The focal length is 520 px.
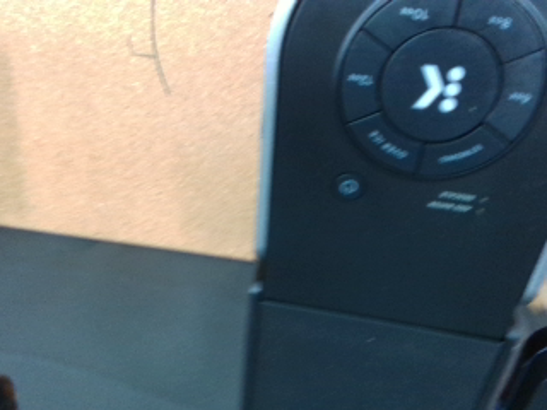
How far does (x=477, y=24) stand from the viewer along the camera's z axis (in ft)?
0.537

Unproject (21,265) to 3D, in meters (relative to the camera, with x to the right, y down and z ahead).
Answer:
(-0.296, 0.070, 0.597)

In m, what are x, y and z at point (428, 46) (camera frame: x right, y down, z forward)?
(0.047, -0.051, 0.169)

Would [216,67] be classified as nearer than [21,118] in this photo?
Yes

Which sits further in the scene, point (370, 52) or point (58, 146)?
point (58, 146)

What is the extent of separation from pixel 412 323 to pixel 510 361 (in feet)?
0.155

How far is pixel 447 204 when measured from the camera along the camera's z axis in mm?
199

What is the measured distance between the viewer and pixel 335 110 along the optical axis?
0.187 m

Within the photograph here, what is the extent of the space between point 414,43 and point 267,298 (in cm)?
12.8

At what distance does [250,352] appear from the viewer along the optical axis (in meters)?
0.259

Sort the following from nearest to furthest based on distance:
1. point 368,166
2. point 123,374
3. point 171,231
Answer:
1. point 368,166
2. point 123,374
3. point 171,231

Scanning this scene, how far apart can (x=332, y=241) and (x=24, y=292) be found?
0.456 meters

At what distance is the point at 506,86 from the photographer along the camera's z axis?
172 mm

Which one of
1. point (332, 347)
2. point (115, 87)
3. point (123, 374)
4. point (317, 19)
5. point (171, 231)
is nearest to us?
point (317, 19)

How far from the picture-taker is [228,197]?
0.584 m

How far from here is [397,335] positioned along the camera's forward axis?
23.9 cm

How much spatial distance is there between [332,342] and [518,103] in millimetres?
135

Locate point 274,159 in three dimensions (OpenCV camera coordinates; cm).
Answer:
(-0.3, -1.7, 20.2)

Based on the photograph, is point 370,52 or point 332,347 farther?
point 332,347

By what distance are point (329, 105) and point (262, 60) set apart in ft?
1.083

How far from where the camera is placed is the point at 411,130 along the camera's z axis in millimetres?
185

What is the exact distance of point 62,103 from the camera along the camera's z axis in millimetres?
558

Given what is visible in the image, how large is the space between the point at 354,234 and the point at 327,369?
0.269 ft
